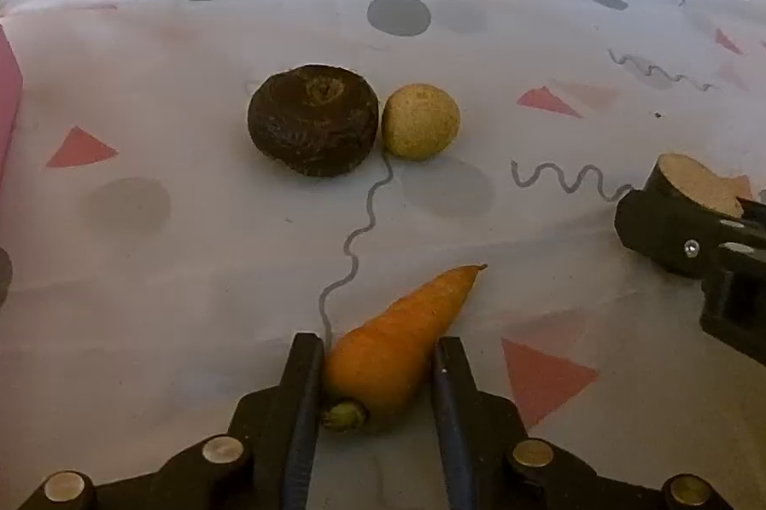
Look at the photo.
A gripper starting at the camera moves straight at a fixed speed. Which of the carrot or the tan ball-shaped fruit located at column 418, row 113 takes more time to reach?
the tan ball-shaped fruit
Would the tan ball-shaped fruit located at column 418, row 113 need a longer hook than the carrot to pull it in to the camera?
yes
